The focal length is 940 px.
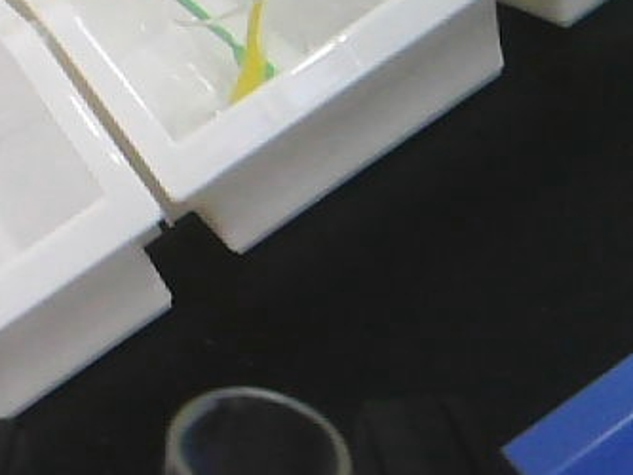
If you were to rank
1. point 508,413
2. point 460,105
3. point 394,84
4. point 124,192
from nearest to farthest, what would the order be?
1. point 508,413
2. point 124,192
3. point 394,84
4. point 460,105

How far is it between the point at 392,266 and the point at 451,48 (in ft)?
0.286

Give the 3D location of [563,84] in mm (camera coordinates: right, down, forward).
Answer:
(91, -57, 369)

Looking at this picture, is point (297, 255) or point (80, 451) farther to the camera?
point (297, 255)

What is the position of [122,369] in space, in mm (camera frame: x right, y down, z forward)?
(-71, 49, 339)

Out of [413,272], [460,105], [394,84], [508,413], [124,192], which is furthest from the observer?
[460,105]

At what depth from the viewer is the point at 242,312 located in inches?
13.38

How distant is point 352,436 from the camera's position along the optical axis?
11.45 inches

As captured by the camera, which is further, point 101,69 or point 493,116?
point 493,116

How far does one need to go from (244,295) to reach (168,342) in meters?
0.033

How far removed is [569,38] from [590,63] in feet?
0.064

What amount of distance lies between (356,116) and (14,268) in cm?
13.7

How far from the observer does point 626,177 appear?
326 millimetres

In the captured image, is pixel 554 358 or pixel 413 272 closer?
pixel 554 358

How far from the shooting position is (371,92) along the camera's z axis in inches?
13.66

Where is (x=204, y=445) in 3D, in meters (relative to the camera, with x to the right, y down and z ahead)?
(-0.012, 0.022, 0.099)

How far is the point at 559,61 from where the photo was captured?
380 mm

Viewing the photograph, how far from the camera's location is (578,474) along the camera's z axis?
222 millimetres

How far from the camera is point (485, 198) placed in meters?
0.340

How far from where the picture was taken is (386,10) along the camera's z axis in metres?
0.325

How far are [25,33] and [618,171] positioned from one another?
0.664 ft

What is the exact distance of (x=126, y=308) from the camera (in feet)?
1.113
